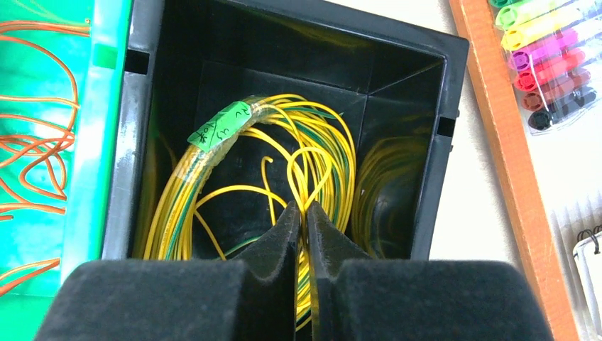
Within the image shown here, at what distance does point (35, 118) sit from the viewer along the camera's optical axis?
0.512ft

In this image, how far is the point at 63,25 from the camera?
152 millimetres

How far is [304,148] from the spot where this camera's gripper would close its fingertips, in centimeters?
3.5

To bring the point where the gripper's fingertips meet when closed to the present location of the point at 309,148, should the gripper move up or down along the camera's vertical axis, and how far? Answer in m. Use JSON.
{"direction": "up", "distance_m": 0.030}

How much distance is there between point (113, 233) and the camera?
100 mm

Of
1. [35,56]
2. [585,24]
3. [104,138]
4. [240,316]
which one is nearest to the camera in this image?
[240,316]

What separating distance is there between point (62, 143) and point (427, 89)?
0.592 feet

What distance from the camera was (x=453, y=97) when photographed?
0.118 m

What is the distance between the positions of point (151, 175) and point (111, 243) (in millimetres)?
26

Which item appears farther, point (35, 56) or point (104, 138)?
point (35, 56)

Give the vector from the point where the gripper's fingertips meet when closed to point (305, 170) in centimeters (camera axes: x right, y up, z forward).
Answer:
(0.1, 1.8, 2.4)

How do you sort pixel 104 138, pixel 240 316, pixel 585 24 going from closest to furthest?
pixel 240 316
pixel 104 138
pixel 585 24

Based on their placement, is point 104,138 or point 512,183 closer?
point 104,138

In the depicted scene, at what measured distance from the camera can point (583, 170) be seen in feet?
0.715

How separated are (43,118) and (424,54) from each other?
185 millimetres

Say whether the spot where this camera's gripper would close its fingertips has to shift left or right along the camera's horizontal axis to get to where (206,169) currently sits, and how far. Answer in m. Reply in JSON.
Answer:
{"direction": "left", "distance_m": 0.040}

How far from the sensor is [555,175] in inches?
8.46

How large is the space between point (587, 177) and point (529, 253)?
77 mm

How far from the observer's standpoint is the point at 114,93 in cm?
9.7

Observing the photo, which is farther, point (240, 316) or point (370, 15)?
point (370, 15)

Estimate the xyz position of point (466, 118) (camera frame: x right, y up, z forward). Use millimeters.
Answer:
(108, 38, 207)

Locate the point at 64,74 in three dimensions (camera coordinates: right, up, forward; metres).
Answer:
(-0.124, 0.052, 0.157)

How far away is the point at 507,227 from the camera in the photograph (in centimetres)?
21.9

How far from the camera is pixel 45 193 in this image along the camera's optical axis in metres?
0.159

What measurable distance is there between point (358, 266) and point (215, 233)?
0.504ft

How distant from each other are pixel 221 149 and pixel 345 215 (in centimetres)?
8.6

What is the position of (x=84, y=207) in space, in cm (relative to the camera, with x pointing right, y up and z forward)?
(-7.1, -1.0, 9.8)
